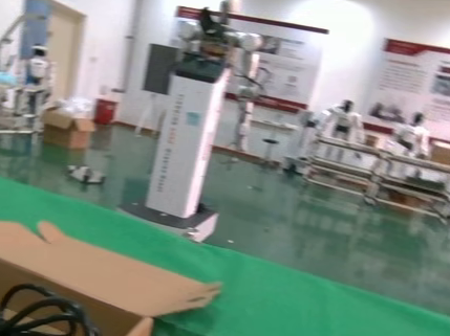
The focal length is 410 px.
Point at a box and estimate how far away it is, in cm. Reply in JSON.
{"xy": [65, 132], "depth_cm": 536.4}
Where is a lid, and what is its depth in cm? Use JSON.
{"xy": [137, 287], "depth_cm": 52.0}
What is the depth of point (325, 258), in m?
3.438
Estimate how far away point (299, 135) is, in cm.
636.0
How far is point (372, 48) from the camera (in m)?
5.871
